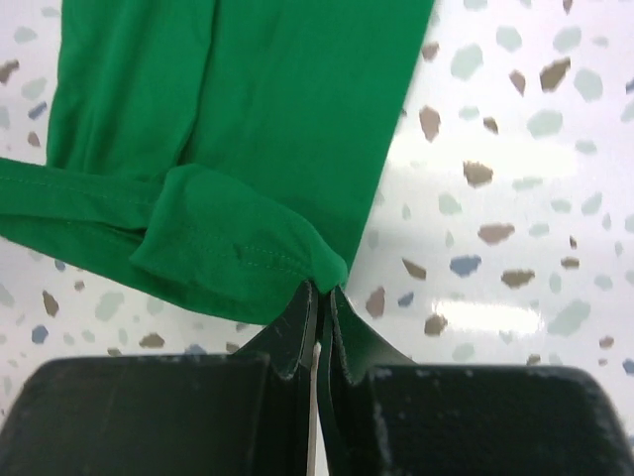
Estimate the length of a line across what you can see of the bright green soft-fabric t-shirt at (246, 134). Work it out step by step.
Physical size ≈ 21.5 cm
Edges: (59, 75), (379, 176)
Size in the image = √((379 − 59)² + (176 − 75)²) = 336 px
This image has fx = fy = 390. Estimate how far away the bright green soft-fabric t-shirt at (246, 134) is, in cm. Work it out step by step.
Depth = focal length × physical size / size in the image = 390 × 21.5 / 336 = 25.0 cm
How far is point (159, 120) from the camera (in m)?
0.244
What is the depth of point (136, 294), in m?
0.270
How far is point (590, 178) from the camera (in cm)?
22.5
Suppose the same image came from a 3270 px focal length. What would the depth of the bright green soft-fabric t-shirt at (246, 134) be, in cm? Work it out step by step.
Depth = focal length × physical size / size in the image = 3270 × 21.5 / 336 = 209.2 cm
